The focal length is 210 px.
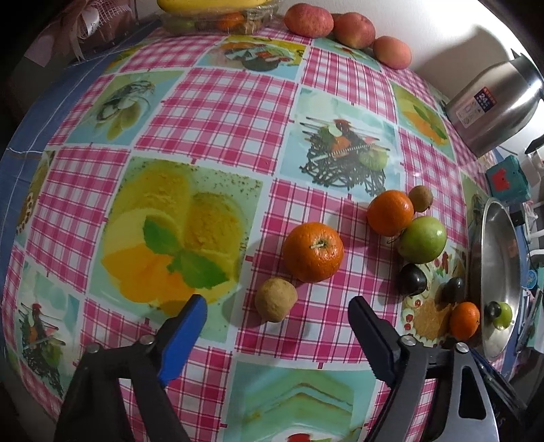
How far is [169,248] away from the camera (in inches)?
5.01

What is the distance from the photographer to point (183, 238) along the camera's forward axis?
13.0 cm

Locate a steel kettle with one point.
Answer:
[492,101]

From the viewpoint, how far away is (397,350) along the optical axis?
62mm

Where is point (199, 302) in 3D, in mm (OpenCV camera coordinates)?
(-40, 33, 102)

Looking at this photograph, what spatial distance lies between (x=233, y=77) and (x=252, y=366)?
0.26m

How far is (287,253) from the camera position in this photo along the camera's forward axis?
12.1 cm

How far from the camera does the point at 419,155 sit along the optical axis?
0.19 metres

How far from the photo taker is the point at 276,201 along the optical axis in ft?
0.48

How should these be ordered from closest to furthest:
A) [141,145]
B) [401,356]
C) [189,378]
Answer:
[401,356] → [189,378] → [141,145]

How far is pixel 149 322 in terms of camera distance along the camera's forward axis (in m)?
0.11

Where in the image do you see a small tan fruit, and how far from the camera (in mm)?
(275,299), 111 mm

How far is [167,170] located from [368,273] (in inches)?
6.75

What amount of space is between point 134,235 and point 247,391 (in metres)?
0.13

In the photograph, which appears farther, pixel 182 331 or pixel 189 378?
pixel 189 378

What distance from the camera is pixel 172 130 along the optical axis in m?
0.14

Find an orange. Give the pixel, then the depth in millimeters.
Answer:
[313,251], 112 millimeters

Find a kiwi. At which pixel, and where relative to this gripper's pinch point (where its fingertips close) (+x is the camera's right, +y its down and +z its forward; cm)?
[421, 198], offset (12.7, -7.1, 1.8)

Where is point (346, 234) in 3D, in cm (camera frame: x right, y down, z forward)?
(5.3, -0.4, 15.0)

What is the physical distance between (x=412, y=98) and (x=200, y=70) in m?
0.30

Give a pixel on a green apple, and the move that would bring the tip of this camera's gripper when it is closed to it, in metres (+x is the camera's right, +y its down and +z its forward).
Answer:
[422,238], offset (0.107, -0.035, -0.005)

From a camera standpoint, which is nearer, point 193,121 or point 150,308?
point 150,308
